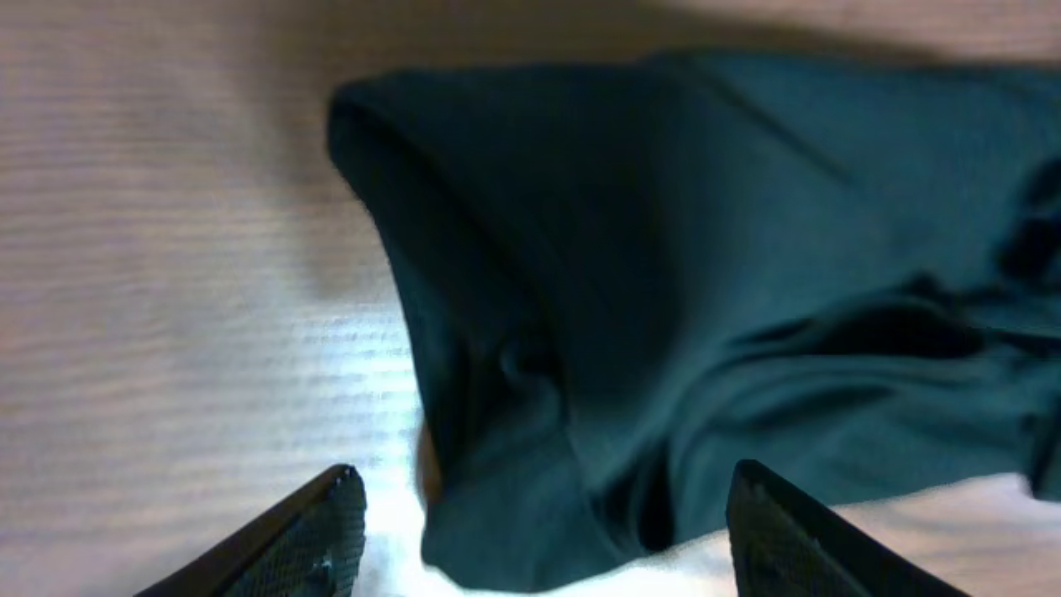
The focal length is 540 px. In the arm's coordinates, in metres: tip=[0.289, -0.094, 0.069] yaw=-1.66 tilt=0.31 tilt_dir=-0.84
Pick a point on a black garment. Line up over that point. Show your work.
Black garment: at (746, 249)
Going straight down, the gripper lands at: (477, 347)
Gap right in the image ≈ 0.062 m
Gap up in the image ≈ 0.037 m
Image right, in the arm's axes = (cos(yaw), sin(yaw)) = (cos(-1.66), sin(-1.66)) = (-0.089, -0.996)
Image up, in the arm's axes = (-sin(yaw), cos(yaw)) = (0.996, -0.089)
Move = gap right · image right + gap up · image up = 0.062 · (-0.089, -0.996) + 0.037 · (0.996, -0.089) = (0.031, -0.065) m
Target = tip + move = (0.289, -0.094) + (0.031, -0.065) = (0.320, -0.159) m
Distance to move = √(0.031² + (-0.065)²) = 0.072 m
Lined up before moving (within 0.02 m)? 0.072 ≥ 0.02, so no
